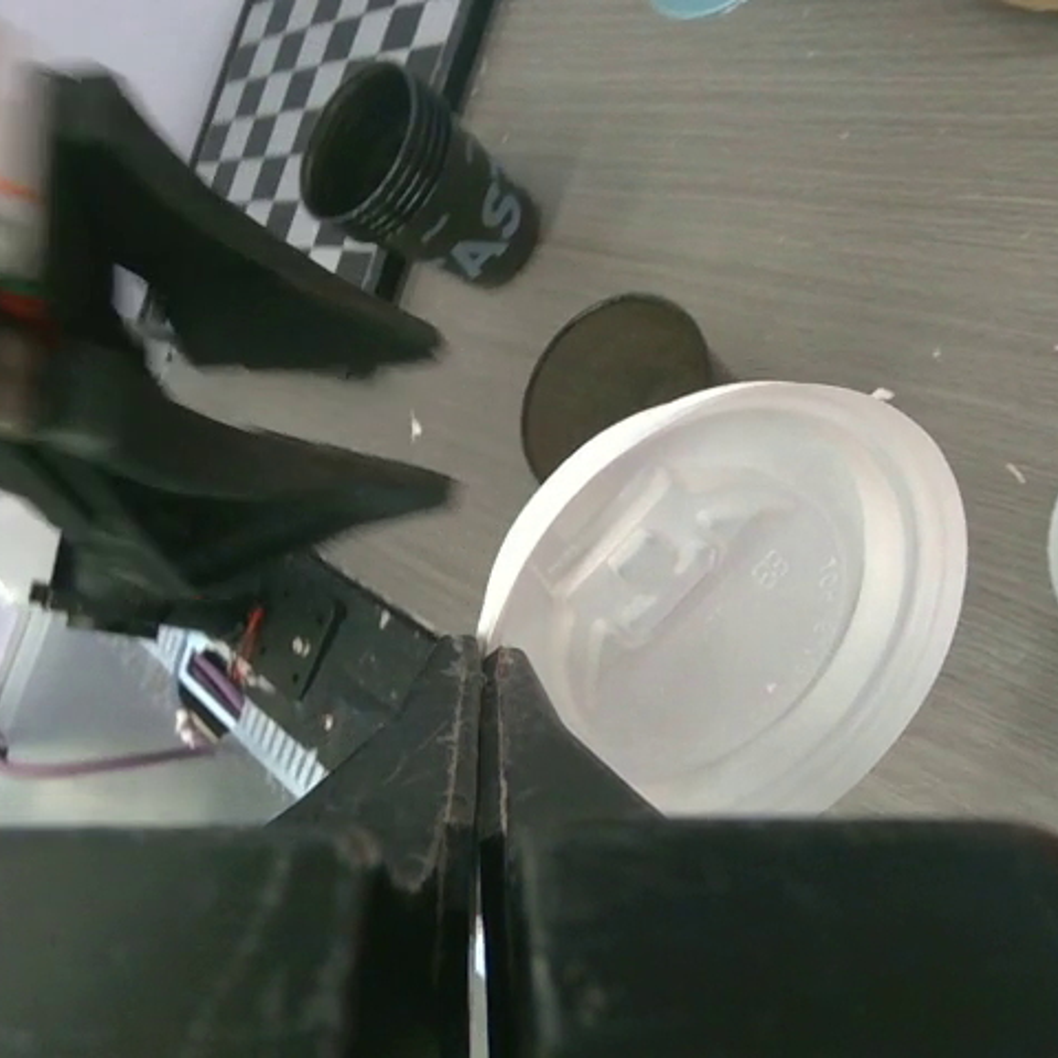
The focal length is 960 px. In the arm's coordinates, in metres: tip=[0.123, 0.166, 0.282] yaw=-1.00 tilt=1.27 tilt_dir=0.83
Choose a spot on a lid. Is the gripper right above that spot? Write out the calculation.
Lid: pixel (730, 574)
Spot straight below the gripper: (958, 759)
Offset right in the picture ≈ 0.027 m (measured in the arm's xy plane; from this camera angle, the point appears left of the landing spot)
Offset up in the picture ≈ 0.016 m
Picture right, in the arm's axes = (cos(yaw), sin(yaw)) = (cos(-1.00), sin(-1.00)) = (0.540, -0.841)
Picture up, in the arm's axes = (-sin(yaw), cos(yaw)) = (0.841, 0.540)
Move = offset right * picture right + offset up * picture up = 0.027 * (0.540, -0.841) + 0.016 * (0.841, 0.540) = (0.028, -0.014) m
Goal = tip + move = (0.123, 0.166) + (0.028, -0.014) = (0.151, 0.152) m
Length of the move = sqrt(0.028^2 + (-0.014)^2) = 0.031 m
Lined up (within 0.02 m)? 0.031 >= 0.02, so no
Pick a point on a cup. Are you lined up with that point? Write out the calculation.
Cup: pixel (406, 181)
Spot straight below the gripper: (958, 759)
Offset right in the picture ≈ -0.184 m
Offset up in the picture ≈ 0.276 m
Picture right, in the arm's axes = (cos(yaw), sin(yaw)) = (cos(-1.00), sin(-1.00)) = (0.540, -0.841)
Picture up, in the arm's axes = (-sin(yaw), cos(yaw)) = (0.841, 0.540)
Move = offset right * picture right + offset up * picture up = -0.184 * (0.540, -0.841) + 0.276 * (0.841, 0.540) = (0.133, 0.304) m
Goal = tip + move = (0.123, 0.166) + (0.133, 0.304) = (0.256, 0.470) m
Length of the move = sqrt(0.133^2 + 0.304^2) = 0.332 m
Lined up (within 0.02 m)? 0.332 >= 0.02, so no
